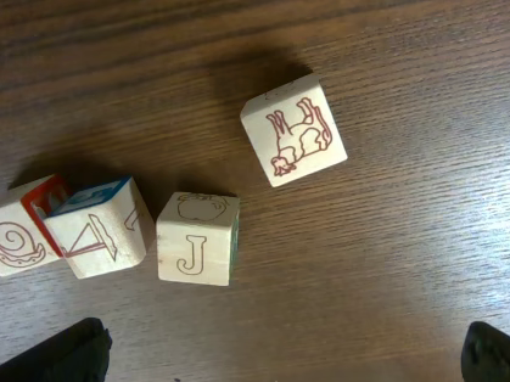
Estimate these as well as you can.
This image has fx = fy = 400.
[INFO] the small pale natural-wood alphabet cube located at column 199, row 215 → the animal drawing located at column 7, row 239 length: 8 centimeters
